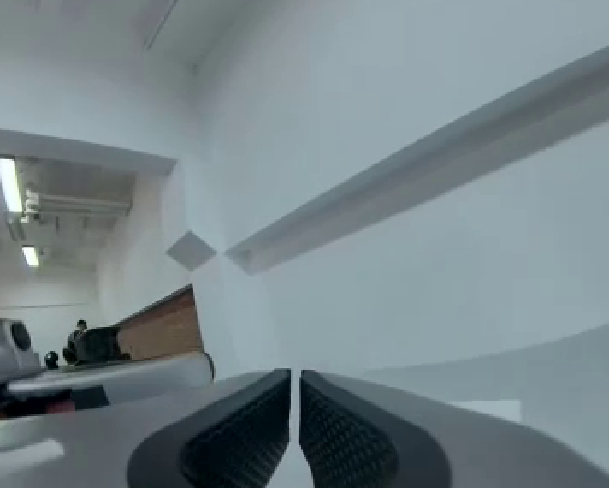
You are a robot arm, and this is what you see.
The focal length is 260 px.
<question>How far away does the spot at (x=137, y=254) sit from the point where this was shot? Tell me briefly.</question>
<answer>2.76 m or so.</answer>
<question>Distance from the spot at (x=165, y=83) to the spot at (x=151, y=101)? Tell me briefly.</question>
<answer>0.25 m</answer>
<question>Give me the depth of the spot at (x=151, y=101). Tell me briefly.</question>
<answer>Close to 1.46 m.</answer>
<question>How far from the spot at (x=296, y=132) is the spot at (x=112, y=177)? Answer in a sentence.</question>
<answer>They're about 3.06 m apart.</answer>
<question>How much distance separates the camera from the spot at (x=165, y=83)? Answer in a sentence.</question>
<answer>The camera is 1.58 m from the spot at (x=165, y=83).</answer>
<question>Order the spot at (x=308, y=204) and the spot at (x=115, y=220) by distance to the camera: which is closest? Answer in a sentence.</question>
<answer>The spot at (x=308, y=204) is closer.</answer>
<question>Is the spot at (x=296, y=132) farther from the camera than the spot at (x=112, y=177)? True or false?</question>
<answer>False</answer>
